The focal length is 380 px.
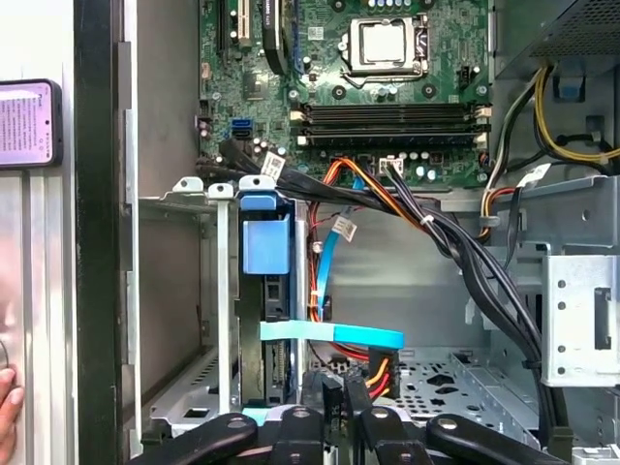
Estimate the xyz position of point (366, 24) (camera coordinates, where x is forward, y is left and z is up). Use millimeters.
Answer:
(320, -48, 179)

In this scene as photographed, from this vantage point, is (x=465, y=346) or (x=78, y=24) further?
(x=465, y=346)

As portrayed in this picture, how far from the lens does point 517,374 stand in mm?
276

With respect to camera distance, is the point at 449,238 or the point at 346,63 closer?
the point at 449,238

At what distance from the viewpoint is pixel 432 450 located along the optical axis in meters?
0.100

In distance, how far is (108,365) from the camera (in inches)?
6.89

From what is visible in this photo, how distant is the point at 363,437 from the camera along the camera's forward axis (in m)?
0.103

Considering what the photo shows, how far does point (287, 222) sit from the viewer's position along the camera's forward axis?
0.190 meters

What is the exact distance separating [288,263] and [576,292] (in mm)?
135

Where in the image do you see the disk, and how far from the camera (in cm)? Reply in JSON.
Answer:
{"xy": [251, 354], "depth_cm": 19.4}

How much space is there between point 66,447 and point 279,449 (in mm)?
384

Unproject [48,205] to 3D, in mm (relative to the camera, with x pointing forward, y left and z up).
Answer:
(358, 247, 29)

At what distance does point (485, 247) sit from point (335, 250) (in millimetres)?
124

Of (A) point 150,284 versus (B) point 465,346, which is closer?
(A) point 150,284

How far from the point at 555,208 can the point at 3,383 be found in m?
0.478

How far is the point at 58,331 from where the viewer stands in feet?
1.182

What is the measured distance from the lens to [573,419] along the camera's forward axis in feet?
0.668

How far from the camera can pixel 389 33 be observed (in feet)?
1.045
